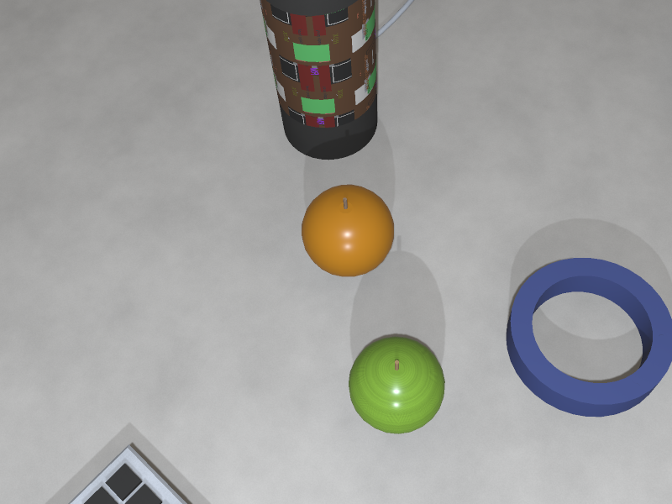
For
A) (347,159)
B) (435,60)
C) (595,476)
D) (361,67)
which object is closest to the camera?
(595,476)

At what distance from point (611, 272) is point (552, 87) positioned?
18.5 cm

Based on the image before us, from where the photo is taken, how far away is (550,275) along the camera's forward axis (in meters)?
0.54

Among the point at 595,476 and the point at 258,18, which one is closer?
the point at 595,476

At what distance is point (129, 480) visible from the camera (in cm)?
49.2

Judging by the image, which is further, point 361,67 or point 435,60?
point 435,60

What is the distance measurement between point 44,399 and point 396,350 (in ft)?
0.80

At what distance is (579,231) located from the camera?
579 millimetres

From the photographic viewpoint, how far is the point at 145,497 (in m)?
0.49

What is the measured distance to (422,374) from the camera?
47.7 cm

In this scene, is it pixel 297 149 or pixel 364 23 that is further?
pixel 297 149

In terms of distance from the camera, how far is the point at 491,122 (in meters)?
0.63

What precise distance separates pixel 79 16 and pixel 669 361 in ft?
1.86

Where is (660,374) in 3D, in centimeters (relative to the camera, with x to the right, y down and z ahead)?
(20.3, 7.6, 49.7)

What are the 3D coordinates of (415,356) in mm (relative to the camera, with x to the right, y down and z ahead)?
(48, 63, 482)

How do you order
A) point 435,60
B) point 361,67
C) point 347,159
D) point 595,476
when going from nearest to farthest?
point 595,476 < point 361,67 < point 347,159 < point 435,60

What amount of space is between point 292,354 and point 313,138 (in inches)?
6.60

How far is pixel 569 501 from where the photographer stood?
0.49m

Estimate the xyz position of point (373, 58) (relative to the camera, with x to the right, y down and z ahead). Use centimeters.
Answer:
(2.6, -13.7, 56.3)

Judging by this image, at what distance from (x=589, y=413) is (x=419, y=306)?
131 millimetres

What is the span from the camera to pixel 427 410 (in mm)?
479

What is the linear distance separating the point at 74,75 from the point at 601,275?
462 millimetres

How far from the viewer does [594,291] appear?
0.55 m
